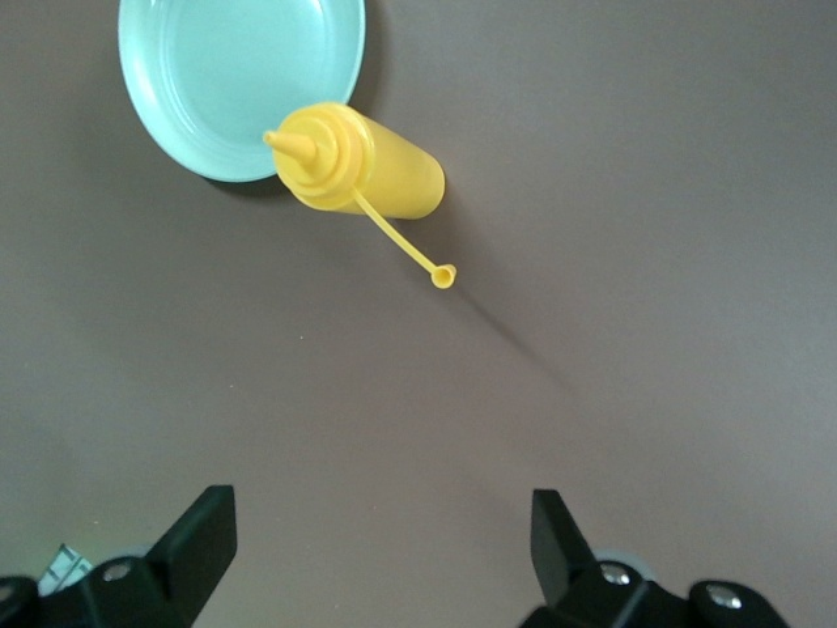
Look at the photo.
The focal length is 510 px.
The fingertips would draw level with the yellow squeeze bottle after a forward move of 66 millimeters.
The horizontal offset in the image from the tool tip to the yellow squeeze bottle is 23 millimeters to the left.
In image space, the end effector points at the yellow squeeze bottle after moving up.
